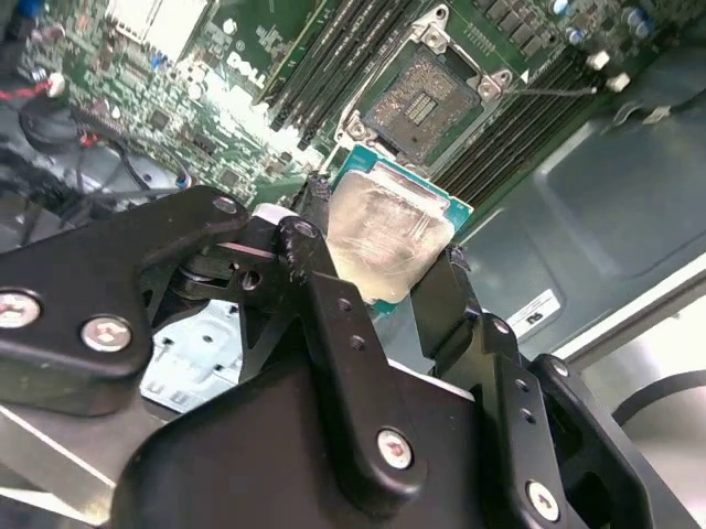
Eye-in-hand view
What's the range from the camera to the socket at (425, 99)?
10.9 inches

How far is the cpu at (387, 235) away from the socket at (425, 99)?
6.6 inches

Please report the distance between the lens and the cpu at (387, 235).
5.7 inches

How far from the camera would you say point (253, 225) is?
4.5 inches

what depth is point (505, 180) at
12.0 inches

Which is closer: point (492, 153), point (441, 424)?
point (441, 424)

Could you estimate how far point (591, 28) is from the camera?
10.0 inches

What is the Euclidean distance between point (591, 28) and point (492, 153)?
3.5 inches

